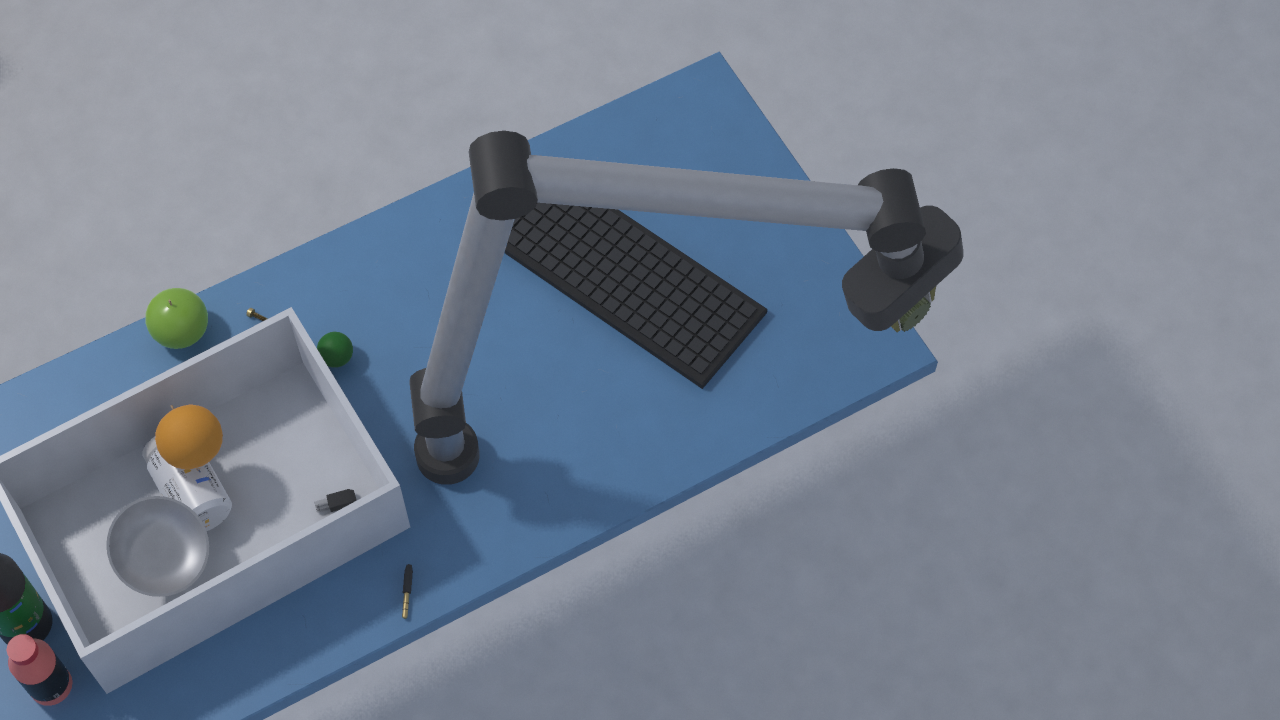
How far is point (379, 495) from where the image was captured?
2.232m

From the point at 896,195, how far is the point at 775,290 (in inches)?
21.38

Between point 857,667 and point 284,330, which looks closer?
point 284,330

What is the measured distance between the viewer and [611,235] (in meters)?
2.502

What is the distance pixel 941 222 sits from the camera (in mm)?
2097

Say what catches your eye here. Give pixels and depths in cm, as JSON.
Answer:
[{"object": "keyboard", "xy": [637, 285], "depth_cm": 247.2}, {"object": "bowl", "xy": [157, 546], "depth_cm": 227.1}]

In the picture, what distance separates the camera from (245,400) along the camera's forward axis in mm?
2414

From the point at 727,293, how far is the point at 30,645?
2.936 feet

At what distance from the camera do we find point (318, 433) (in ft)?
7.856

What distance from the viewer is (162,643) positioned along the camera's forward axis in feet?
7.308

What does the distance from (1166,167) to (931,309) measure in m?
0.501

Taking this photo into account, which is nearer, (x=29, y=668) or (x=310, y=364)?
(x=29, y=668)

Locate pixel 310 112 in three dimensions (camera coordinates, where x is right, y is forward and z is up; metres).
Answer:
(-0.569, 3.533, 0.427)

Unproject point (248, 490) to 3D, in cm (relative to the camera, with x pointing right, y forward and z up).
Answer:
(-45.2, 236.1, -15.1)

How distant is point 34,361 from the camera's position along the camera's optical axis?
331.1 cm

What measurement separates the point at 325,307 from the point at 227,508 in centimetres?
29.5

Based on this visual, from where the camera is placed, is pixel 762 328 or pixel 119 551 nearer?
pixel 119 551

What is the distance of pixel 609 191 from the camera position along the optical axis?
1.877 metres
